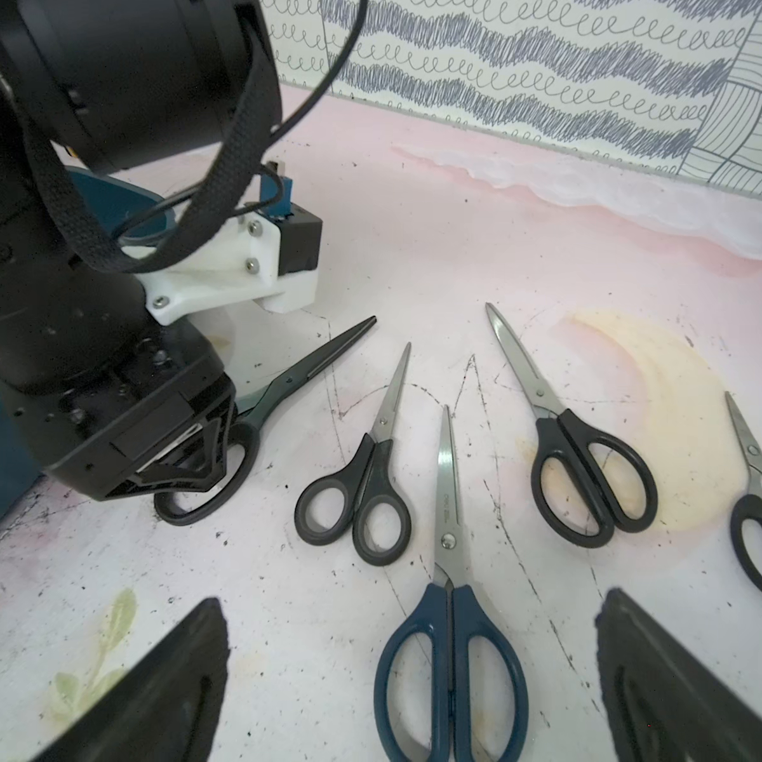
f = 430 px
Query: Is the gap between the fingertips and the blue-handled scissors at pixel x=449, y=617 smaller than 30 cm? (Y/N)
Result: Y
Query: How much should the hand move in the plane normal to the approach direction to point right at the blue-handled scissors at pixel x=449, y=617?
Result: 1.9 cm to the right; 10.5 cm down
